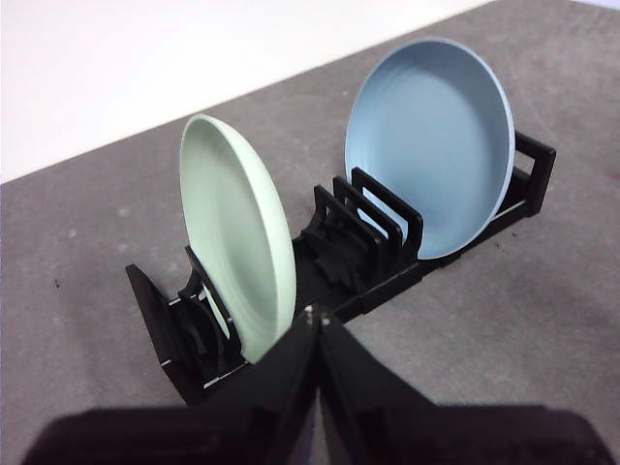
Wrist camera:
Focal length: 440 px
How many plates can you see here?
Two plates
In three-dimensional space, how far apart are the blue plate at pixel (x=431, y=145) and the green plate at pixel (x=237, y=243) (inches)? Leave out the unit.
8.1
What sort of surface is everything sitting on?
A flat, dull grey surface
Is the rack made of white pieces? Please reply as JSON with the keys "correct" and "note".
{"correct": false, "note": "The rack is black, not white."}
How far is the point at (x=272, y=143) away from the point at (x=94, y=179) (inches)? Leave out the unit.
10.2
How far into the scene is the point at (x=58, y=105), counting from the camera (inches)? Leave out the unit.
24.9
